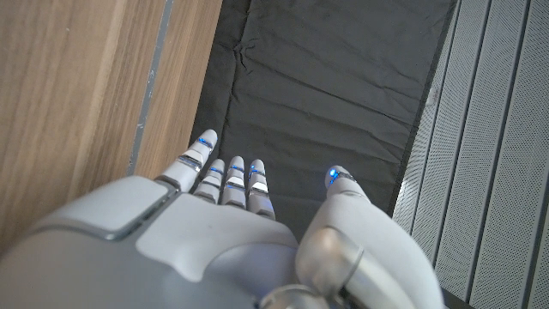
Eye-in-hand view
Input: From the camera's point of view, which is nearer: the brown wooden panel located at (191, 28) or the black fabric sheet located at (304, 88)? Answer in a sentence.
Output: Pretty sure it's the brown wooden panel.
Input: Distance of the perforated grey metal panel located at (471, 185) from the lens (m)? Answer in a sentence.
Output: The perforated grey metal panel located at (471, 185) sits about 1.151m away.
